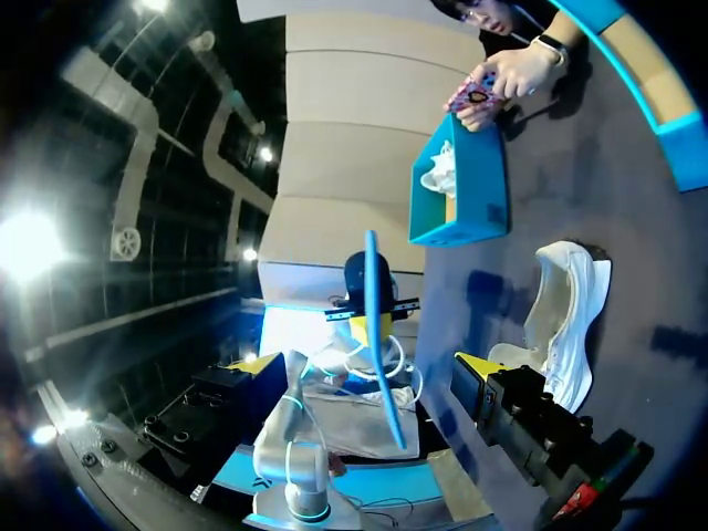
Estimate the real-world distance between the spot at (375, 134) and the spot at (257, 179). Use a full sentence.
Going straight from the spot at (375, 134) to the spot at (257, 179) covers 4.21 m.

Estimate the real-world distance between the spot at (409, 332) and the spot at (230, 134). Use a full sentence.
Going straight from the spot at (409, 332) to the spot at (230, 134) covers 5.24 m.

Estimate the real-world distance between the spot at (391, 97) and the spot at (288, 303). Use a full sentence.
Going straight from the spot at (391, 97) to the spot at (288, 303) covers 2.21 m.

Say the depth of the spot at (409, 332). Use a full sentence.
Relative to the camera, the spot at (409, 332) sits at a depth of 2.20 m.

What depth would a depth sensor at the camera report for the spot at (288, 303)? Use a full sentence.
The range from the camera to the spot at (288, 303) is 2.12 m.

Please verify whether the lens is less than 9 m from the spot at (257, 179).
yes

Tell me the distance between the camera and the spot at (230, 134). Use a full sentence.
From the viewpoint of this photo, the spot at (230, 134) is 3.78 m away.

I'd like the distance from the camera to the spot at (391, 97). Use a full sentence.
Along the camera's viewing axis, the spot at (391, 97) is 1.75 m out.

